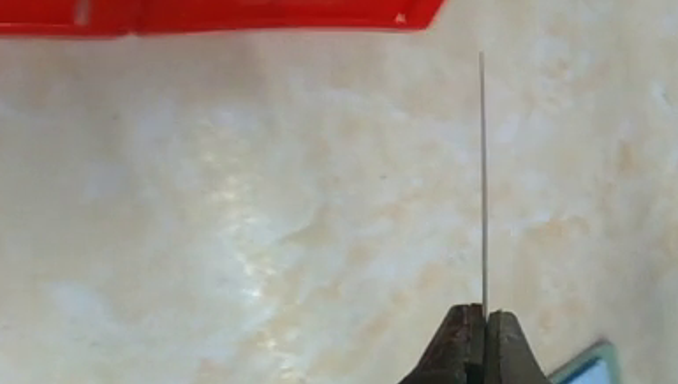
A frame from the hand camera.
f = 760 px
For the surface at (428, 106) and the surface at (221, 238), whose distance to the camera is larger?
Answer: The surface at (428, 106)
Which sits further from the lens, the surface at (604, 194) or the surface at (182, 295)?
Answer: The surface at (604, 194)
Which object lies further away from the lens, the surface at (567, 302) or the surface at (95, 215)?
Answer: The surface at (567, 302)
Find the depth of the surface at (60, 96).
Answer: 28.0 cm
I need the actual distance from the surface at (604, 194) to the surface at (95, 215), not the on-screen one.
Answer: 28.2 cm
